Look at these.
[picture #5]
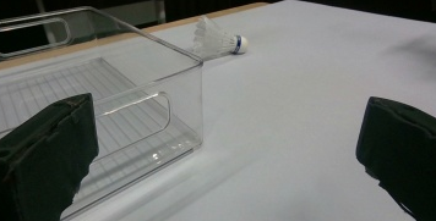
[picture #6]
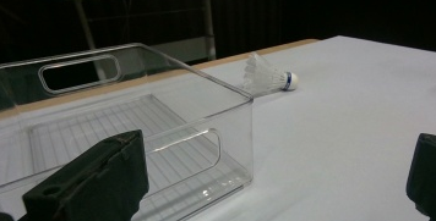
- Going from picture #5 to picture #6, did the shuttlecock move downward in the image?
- Yes
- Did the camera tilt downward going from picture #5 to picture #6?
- No
